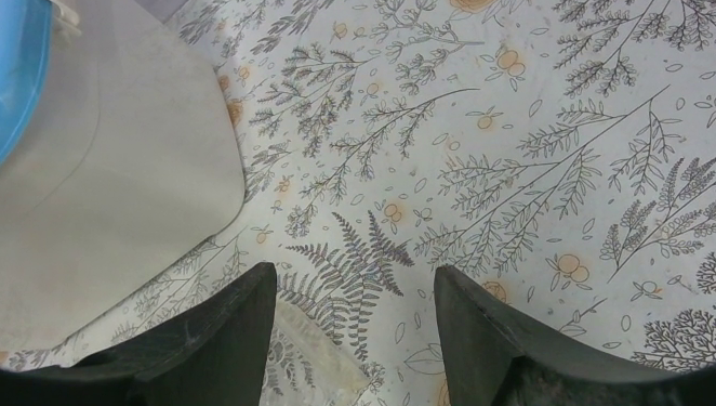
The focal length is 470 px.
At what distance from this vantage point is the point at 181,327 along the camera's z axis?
3.62 inches

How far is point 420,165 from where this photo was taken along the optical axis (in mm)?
298

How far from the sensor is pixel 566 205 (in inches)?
9.73

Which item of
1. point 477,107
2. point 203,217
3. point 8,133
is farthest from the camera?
point 203,217

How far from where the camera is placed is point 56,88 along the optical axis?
0.23 metres

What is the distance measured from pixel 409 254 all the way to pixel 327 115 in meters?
0.13

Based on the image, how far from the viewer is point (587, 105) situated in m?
0.26

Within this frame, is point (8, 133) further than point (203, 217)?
No

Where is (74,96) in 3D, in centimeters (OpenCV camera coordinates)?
(-14.8, -5.5, 24.3)

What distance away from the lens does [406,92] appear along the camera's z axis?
0.32 m

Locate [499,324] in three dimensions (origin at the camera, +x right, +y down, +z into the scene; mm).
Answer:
(29, 25, 94)

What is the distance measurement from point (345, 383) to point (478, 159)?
15.6cm

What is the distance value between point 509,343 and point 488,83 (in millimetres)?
237

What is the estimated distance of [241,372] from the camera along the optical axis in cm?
10.6

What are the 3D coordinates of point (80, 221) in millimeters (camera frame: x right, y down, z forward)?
(-174, 12, 291)

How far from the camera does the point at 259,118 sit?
0.39m

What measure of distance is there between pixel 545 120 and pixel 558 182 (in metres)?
0.04

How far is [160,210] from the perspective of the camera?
318 millimetres

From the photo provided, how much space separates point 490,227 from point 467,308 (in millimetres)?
166

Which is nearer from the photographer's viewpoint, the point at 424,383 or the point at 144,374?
the point at 144,374

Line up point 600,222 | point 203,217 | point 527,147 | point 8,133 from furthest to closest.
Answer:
point 203,217 > point 527,147 > point 600,222 > point 8,133

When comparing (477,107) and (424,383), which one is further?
(477,107)

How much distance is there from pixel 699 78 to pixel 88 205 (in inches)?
13.52
